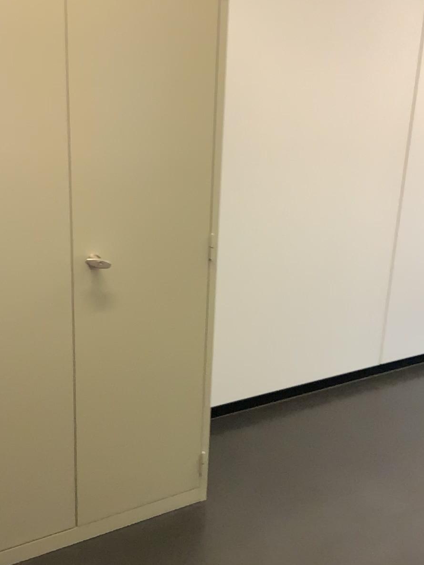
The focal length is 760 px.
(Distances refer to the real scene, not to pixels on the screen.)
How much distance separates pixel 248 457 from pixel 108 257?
1195mm

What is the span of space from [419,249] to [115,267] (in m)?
1.97

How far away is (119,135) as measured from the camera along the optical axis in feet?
7.09

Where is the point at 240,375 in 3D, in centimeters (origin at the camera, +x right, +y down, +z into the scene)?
(13, 41, 332)

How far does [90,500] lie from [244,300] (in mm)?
1107

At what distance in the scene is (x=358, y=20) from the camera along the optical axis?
10.3 feet

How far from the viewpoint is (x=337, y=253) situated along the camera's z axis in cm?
345

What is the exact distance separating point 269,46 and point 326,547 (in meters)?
1.85

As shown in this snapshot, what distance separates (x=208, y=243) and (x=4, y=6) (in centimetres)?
91

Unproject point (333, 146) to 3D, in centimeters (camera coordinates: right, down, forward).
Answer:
(52, -58, 326)

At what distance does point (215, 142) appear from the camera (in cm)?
234

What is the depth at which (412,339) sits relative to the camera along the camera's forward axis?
154 inches

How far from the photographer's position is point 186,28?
7.17ft

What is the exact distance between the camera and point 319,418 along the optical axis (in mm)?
3392

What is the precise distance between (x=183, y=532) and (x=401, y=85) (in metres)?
2.11

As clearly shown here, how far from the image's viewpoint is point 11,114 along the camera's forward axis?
1.99m

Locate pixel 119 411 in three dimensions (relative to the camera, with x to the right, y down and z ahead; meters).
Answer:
(-0.30, 0.41, 2.43)

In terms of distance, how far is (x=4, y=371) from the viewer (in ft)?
7.18
